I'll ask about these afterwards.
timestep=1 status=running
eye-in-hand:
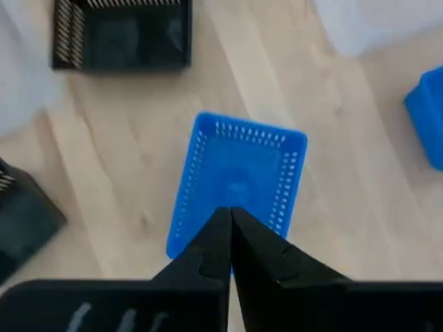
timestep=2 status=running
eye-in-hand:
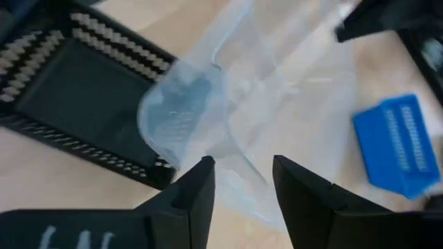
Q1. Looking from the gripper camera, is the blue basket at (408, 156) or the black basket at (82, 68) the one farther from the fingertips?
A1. the blue basket

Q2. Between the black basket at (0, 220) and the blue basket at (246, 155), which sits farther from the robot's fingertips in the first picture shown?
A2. the black basket

